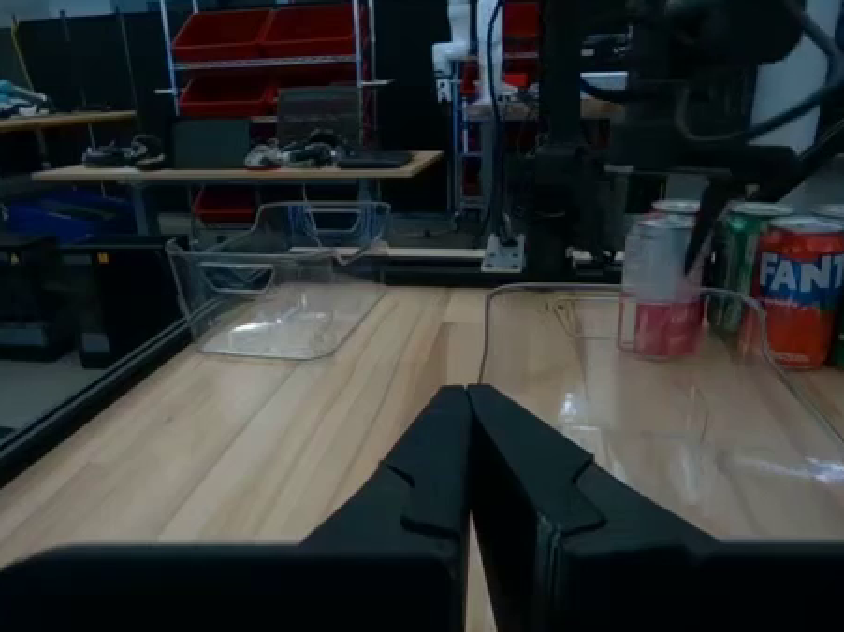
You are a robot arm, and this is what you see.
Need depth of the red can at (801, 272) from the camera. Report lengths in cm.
48.3 cm from the camera.
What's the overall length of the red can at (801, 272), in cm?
Estimated 12.4 cm.
